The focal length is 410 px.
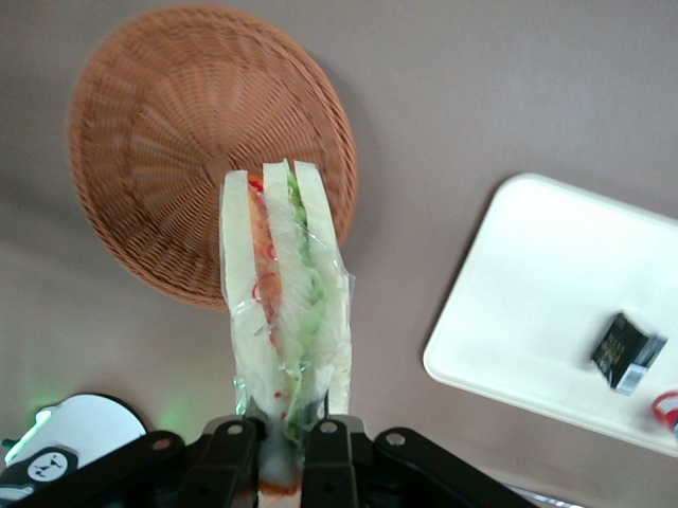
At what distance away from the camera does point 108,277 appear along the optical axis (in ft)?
1.705

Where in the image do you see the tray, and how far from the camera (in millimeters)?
(550, 319), 476 millimeters

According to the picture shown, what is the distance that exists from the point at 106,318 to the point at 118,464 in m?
0.513

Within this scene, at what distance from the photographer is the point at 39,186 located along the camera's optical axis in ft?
1.589

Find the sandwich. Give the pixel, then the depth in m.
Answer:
[285, 319], 0.134 m

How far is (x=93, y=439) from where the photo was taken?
1.777ft

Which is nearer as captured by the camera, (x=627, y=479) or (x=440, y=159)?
(x=440, y=159)

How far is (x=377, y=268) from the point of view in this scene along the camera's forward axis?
0.478 meters

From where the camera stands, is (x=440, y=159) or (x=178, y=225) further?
(x=178, y=225)

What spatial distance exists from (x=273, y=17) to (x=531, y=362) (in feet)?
1.571

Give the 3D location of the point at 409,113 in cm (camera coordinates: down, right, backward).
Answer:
(-14.7, 6.8, -41.5)

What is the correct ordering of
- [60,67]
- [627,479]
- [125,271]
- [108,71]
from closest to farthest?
[108,71]
[60,67]
[125,271]
[627,479]

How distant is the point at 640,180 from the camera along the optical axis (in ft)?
1.362

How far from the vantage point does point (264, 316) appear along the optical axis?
0.134 m

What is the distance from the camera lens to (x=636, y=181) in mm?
416

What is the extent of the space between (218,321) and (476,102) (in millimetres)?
393

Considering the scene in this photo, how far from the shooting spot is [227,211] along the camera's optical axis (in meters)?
0.151

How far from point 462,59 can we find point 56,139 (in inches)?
17.61

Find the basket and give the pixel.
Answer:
(160, 139)

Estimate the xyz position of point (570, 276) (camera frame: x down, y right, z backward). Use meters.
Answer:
(0.019, 0.255, -0.456)
